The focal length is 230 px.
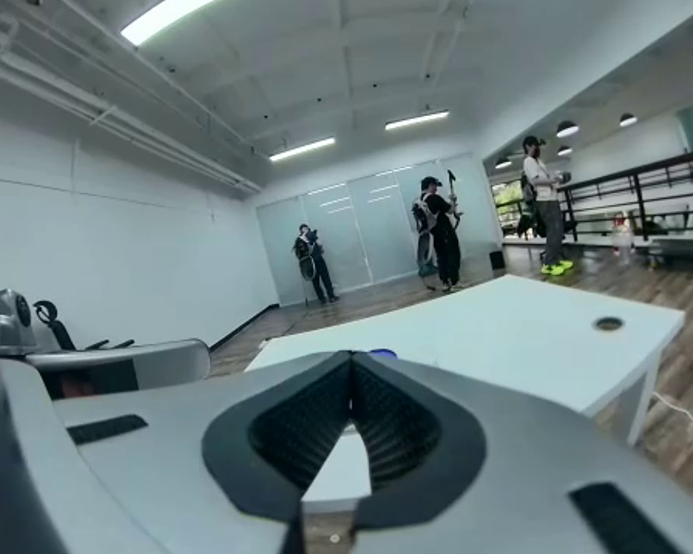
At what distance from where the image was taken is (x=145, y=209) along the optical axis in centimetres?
229.9

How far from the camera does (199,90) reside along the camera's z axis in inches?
90.20

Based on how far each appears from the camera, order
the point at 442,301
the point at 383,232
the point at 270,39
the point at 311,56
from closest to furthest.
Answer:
the point at 442,301, the point at 270,39, the point at 311,56, the point at 383,232

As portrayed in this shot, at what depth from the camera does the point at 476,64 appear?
285.7cm

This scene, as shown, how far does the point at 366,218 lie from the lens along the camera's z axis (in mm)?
4849

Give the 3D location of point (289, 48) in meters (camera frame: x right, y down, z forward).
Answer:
(-0.780, -2.947, 2.144)

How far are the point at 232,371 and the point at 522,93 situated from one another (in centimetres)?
566.7

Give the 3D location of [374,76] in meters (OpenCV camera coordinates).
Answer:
(0.472, -3.413, 3.098)

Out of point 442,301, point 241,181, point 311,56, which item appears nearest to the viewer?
point 442,301

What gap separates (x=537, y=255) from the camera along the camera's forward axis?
3.288m

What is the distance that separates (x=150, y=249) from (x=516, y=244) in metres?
6.609

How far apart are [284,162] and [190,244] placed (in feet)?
9.619

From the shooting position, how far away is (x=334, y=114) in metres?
3.922

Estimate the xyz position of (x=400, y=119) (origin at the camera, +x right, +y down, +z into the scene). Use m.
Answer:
(0.929, -2.667, 3.362)

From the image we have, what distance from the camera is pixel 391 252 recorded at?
489.9cm

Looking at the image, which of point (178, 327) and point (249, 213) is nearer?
point (178, 327)

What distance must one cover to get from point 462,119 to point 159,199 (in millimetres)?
6086

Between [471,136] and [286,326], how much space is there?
18.136 ft

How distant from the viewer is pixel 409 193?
467.8 centimetres

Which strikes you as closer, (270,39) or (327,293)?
(270,39)

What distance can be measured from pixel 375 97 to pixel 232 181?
3.120m

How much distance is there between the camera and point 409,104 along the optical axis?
396.2 cm

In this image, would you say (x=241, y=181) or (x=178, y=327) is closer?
(x=178, y=327)
